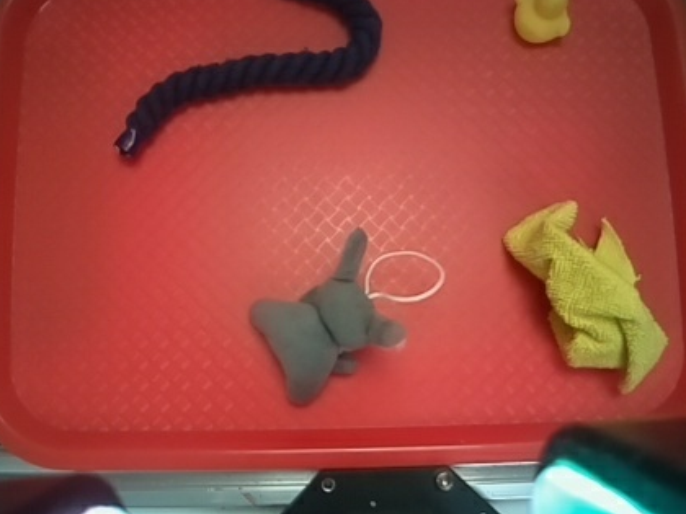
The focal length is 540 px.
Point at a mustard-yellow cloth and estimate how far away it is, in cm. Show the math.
Location: (588, 291)
Opposite edges: (545, 209), (637, 385)
Span in pixels = sqrt((637 - 545)^2 + (385 - 209)^2) = 199 px
Physical span: about 10.5 cm
Depth = focal length * physical span / span in pixels = 540 * 10.5 / 199 = 28.5 cm
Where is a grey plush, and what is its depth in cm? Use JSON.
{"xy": [325, 335], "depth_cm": 26.6}
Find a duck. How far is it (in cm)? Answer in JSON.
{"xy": [543, 12], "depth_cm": 28.6}
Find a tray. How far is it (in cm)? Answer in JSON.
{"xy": [335, 438], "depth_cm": 27.5}
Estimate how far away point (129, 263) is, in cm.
28.5
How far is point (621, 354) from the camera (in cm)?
27.8
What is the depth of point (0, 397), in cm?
27.1
